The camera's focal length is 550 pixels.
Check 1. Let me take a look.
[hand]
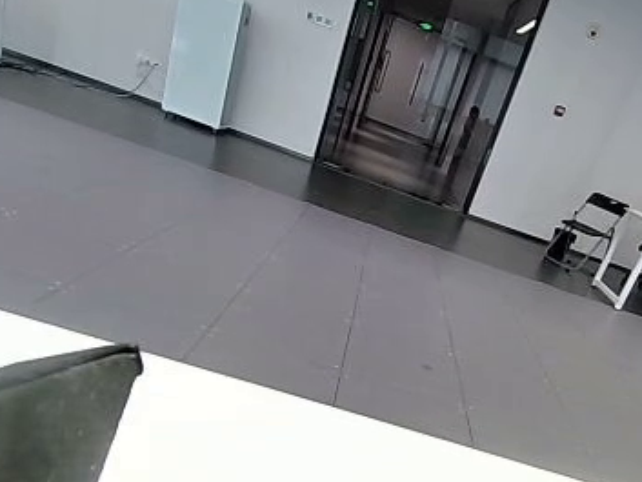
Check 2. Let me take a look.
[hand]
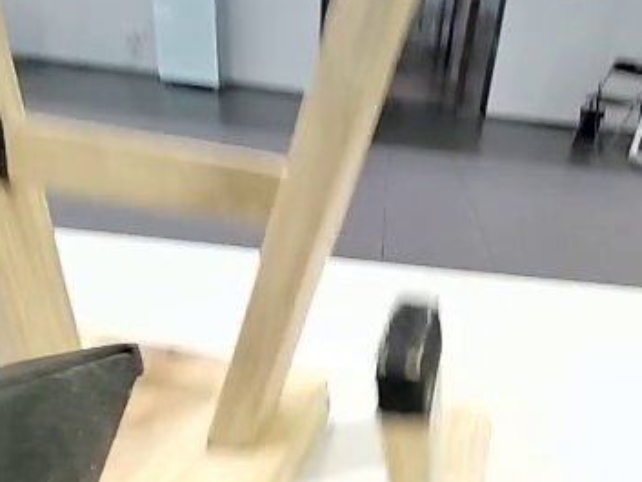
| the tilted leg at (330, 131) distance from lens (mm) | 188 |
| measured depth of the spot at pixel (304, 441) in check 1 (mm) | 360 |
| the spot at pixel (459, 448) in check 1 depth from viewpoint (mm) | 392 |
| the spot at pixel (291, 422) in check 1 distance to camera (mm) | 375 |
